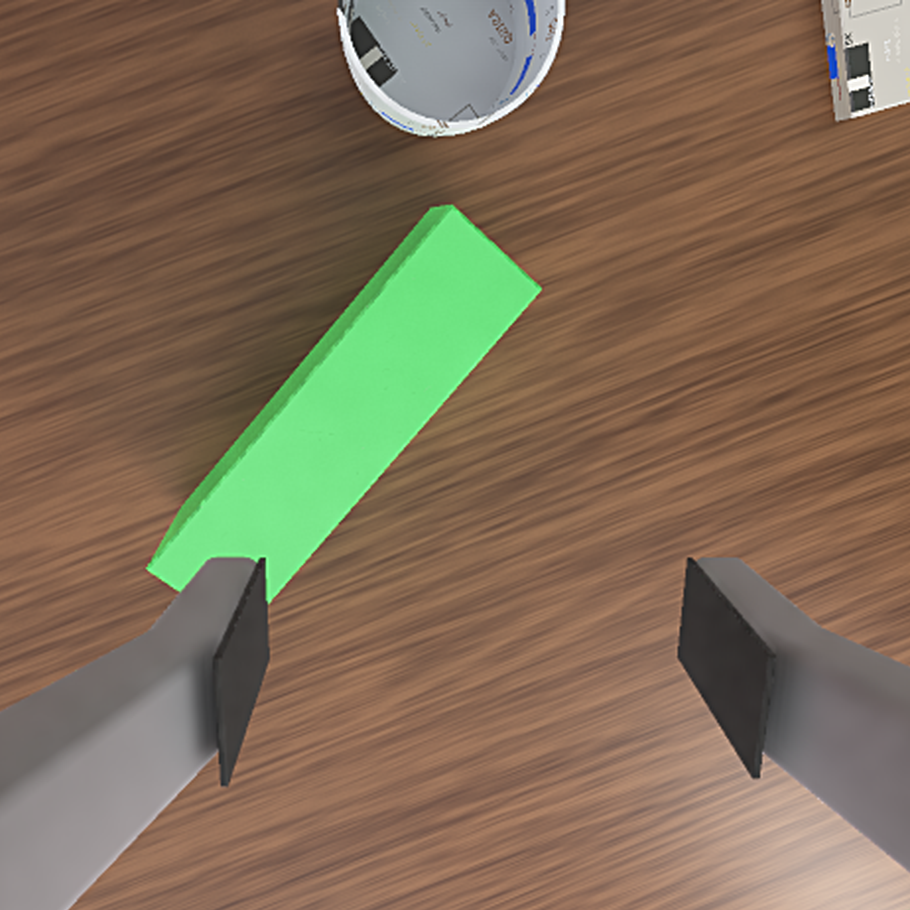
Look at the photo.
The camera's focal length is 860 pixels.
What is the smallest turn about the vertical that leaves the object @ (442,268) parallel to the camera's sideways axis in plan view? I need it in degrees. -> 49
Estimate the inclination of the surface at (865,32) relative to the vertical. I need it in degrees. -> 90
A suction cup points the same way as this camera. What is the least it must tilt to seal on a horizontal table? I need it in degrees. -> 17
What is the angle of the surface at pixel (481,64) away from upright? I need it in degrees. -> 90
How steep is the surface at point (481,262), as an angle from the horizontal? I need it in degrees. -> 0
